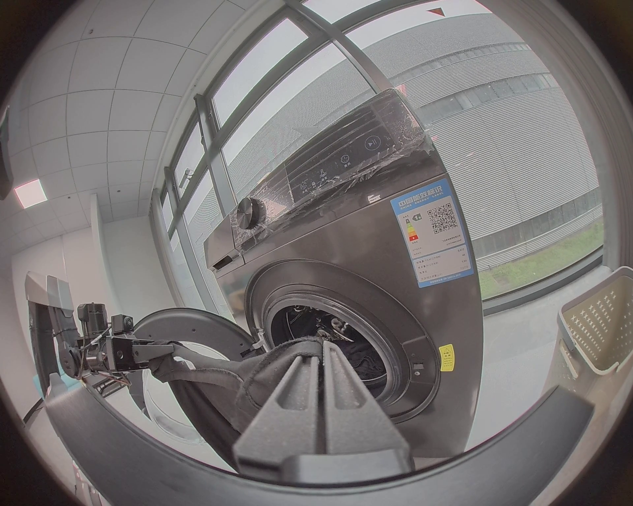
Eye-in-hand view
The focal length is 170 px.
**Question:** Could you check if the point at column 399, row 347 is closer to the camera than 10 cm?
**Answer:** No.

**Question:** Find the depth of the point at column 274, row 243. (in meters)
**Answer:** 0.287 m.

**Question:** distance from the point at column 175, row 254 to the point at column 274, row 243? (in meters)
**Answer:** 3.348 m.

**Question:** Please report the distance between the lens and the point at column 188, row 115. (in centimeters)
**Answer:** 151.1 cm.

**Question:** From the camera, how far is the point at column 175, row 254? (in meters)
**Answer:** 2.551 m.

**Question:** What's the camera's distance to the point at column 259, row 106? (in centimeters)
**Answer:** 112.0 cm.

